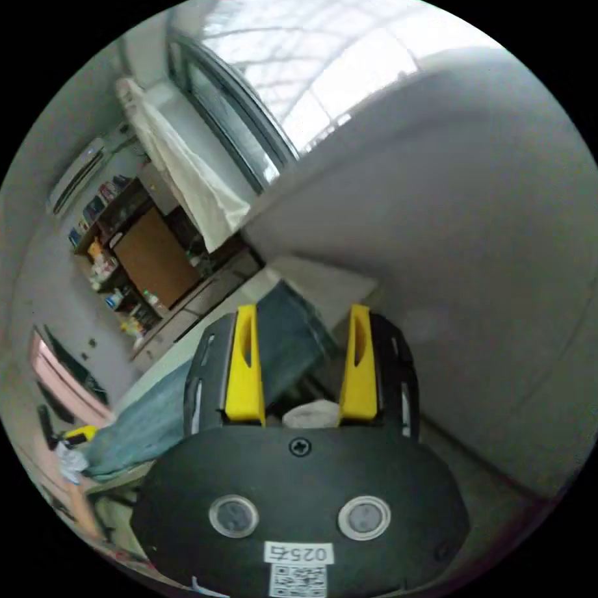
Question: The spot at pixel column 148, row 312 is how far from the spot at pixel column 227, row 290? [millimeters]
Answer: 1015 millimeters.

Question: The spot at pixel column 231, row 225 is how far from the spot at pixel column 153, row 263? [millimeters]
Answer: 828 millimeters.

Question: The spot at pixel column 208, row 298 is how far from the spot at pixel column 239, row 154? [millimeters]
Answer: 1132 millimeters.

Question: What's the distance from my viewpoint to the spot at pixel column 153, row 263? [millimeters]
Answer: 1254 millimeters.

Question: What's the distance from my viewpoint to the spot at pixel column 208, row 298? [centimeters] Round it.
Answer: 134 centimeters.

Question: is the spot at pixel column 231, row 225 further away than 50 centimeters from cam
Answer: Yep.

